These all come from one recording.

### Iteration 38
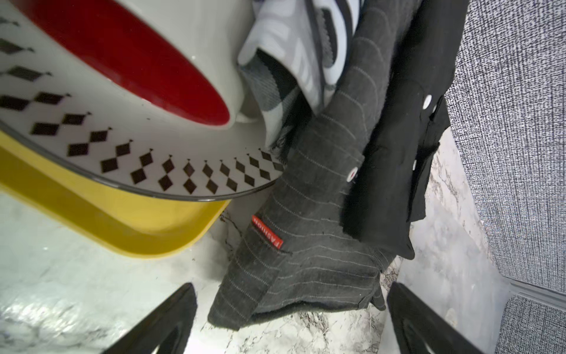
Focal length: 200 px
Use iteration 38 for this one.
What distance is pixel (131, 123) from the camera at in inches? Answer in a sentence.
Pixel (131, 123) sits 4.4 in from the camera.

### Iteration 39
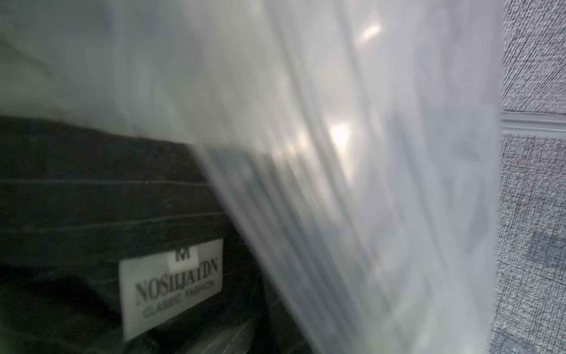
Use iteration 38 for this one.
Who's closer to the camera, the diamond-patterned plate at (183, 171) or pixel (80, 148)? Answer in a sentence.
Of the diamond-patterned plate at (183, 171) and pixel (80, 148), nearest the camera position is pixel (80, 148).
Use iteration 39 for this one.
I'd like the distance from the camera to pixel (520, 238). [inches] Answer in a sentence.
Pixel (520, 238) has a depth from the camera of 18.9 in.
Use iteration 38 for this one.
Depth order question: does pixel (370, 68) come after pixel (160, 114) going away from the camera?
no
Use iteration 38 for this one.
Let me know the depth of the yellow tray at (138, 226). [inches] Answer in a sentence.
The depth at the yellow tray at (138, 226) is 4.9 in.
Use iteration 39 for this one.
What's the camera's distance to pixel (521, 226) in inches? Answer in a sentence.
As far as I can tell, pixel (521, 226) is 19.0 in from the camera.
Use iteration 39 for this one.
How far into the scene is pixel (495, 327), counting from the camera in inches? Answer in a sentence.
The z-distance from the camera to pixel (495, 327) is 18.8 in.
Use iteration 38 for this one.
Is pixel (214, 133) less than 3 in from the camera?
no
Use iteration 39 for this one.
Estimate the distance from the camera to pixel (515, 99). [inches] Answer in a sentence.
Pixel (515, 99) sits 18.8 in from the camera.
